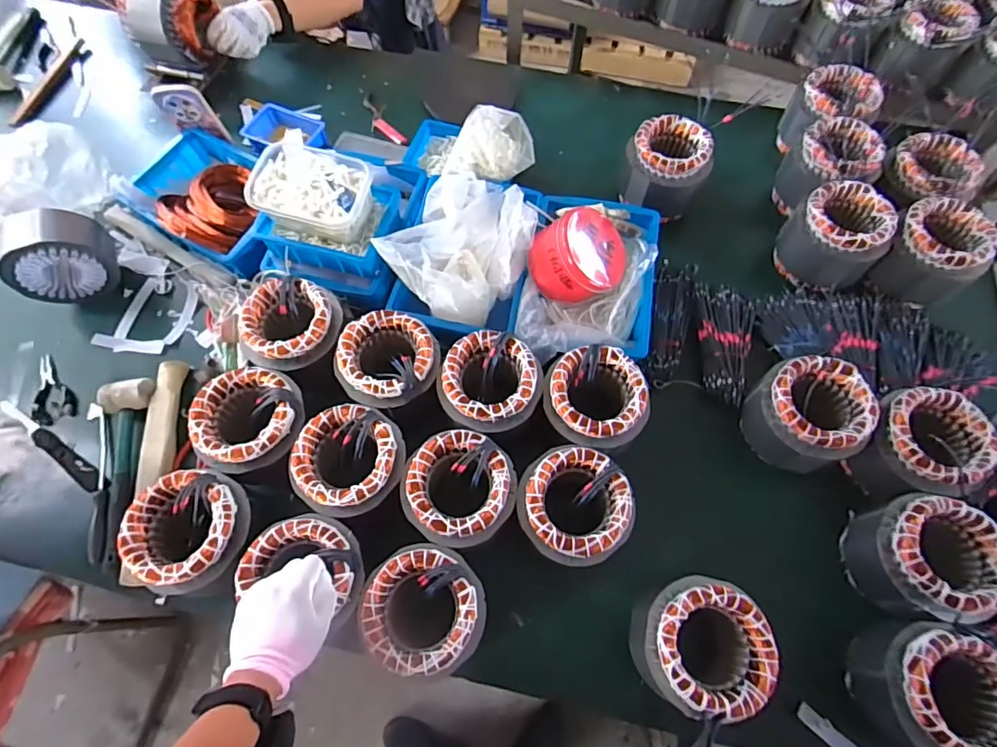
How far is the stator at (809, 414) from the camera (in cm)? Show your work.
Edges: (740, 414), (879, 414)
Actual span ≈ 20.0 cm
Apparent span = 879 - 740 = 139 px
Focal length ≈ 500 px
Depth = focal length * actual span / apparent span = 500 * 20.0 / 139 = 71.9 cm
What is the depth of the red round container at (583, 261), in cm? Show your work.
Edges: (527, 255), (626, 255)
Actual span ≈ 15.9 cm
Apparent span = 626 - 527 = 99 px
Depth = focal length * actual span / apparent span = 500 * 15.9 / 99 = 80.3 cm
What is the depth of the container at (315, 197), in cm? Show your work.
Edges: (250, 173), (371, 207)
Actual span ≈ 19.2 cm
Apparent span = sqrt((371 - 250)^2 + (207 - 173)^2) = 126 px
Depth = focal length * actual span / apparent span = 500 * 19.2 / 126 = 76.2 cm
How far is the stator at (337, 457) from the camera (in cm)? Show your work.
Edges: (288, 460), (405, 460)
Actual span ≈ 15.3 cm
Apparent span = 405 - 288 = 117 px
Depth = focal length * actual span / apparent span = 500 * 15.3 / 117 = 65.4 cm
